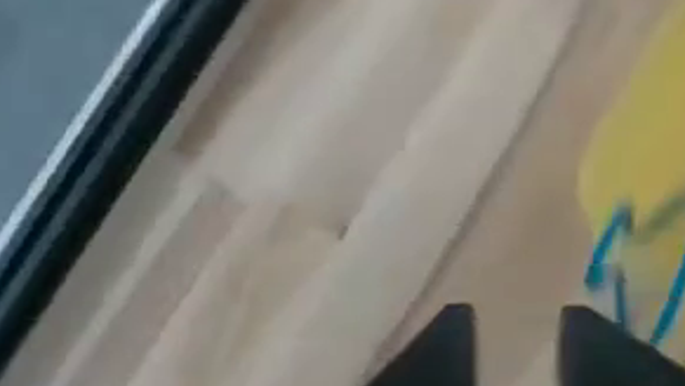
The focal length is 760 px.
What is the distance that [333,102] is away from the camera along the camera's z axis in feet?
1.036

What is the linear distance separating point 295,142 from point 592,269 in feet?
0.426

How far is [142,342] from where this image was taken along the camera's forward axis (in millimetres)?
326

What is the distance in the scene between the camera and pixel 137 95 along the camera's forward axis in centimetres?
33.4

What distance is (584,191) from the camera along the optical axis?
27.2 centimetres

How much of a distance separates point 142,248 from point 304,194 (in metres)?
0.076

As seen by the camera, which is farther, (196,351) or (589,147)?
(196,351)

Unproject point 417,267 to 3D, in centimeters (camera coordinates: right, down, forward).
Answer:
(2.9, 2.8, 29.0)

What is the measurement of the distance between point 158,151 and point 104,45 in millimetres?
1196

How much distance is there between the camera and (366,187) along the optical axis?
0.304m

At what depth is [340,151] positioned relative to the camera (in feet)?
1.019

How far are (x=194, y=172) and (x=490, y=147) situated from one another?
127 mm

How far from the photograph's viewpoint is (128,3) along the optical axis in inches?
57.42

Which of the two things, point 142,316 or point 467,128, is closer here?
point 467,128

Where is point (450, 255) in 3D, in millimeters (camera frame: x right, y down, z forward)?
(41, 24, 286)

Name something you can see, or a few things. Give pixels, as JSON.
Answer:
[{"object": "small blue band", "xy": [653, 264]}]

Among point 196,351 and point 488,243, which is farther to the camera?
point 196,351

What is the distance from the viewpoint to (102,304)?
33.7 centimetres
